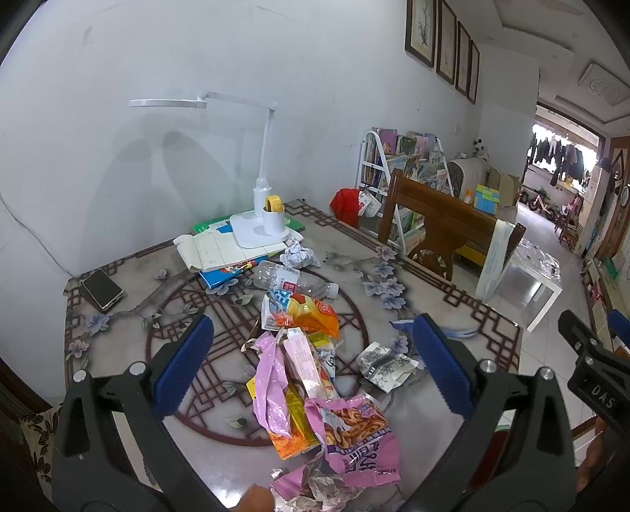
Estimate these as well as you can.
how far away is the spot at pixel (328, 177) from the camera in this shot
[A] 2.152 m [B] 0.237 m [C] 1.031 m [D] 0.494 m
C
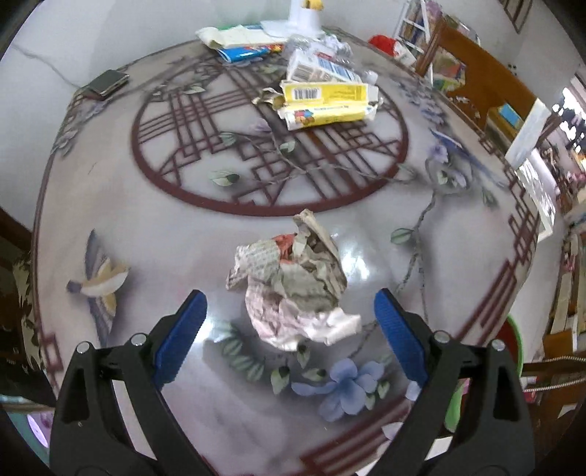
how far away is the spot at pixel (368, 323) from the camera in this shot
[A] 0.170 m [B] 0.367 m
A
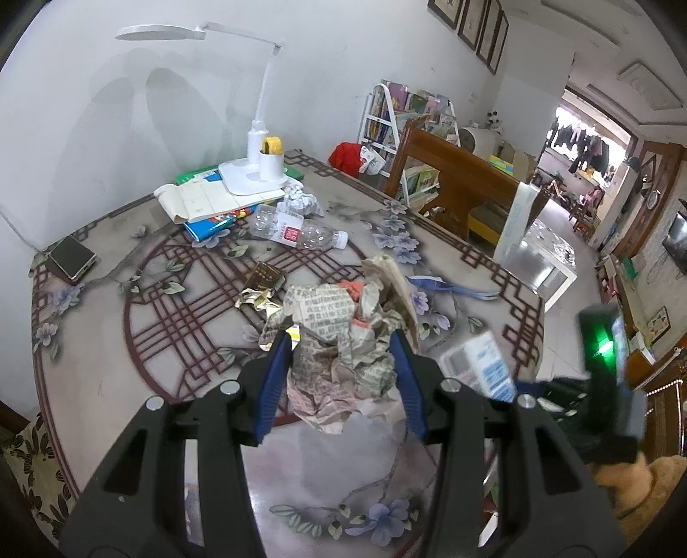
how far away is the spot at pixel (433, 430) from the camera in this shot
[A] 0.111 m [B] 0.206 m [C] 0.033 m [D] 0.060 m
D
